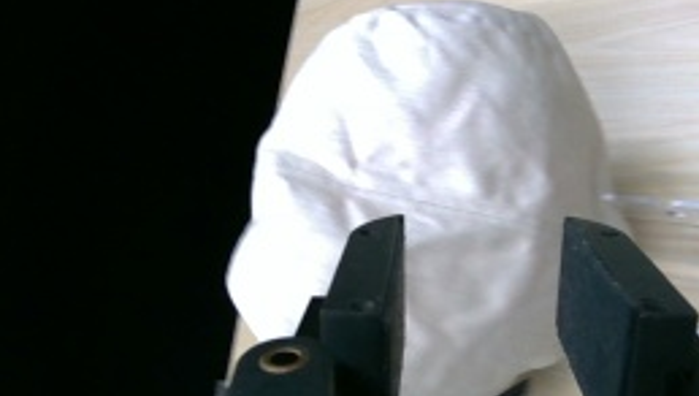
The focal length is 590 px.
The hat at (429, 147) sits 254 mm from the camera.
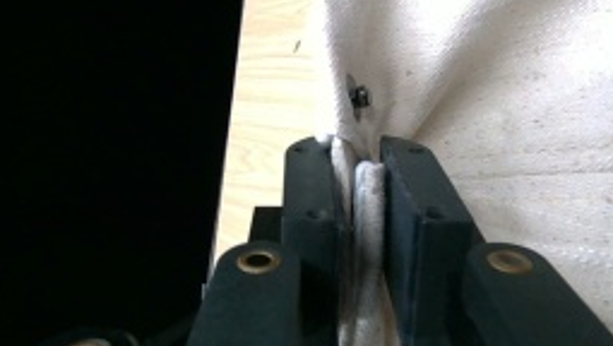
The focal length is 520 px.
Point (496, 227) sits 182 mm from the camera.
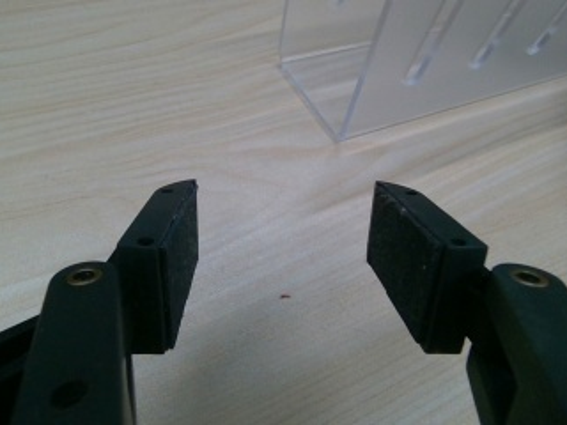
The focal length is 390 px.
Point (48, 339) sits 56 mm from the camera.
